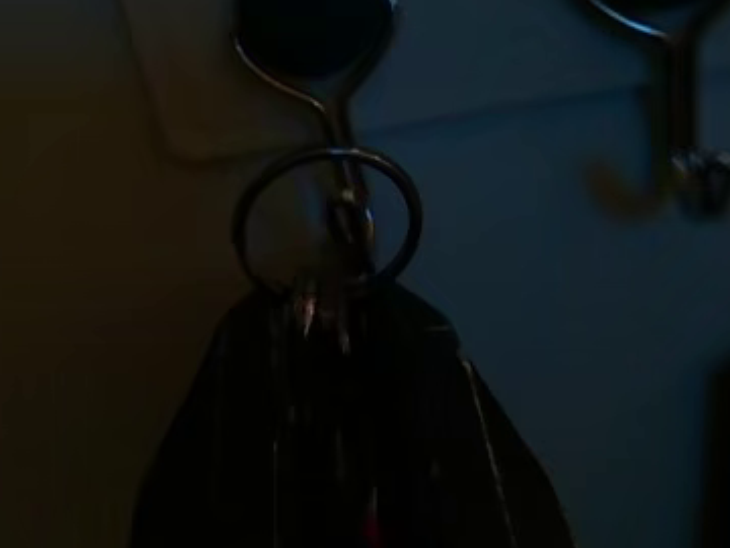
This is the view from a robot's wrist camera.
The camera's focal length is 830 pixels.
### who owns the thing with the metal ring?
can't tell from the photo

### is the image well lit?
no, very dark

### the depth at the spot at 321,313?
Approximately 3.8 inches

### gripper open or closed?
can't tell, no gripper clearly visible

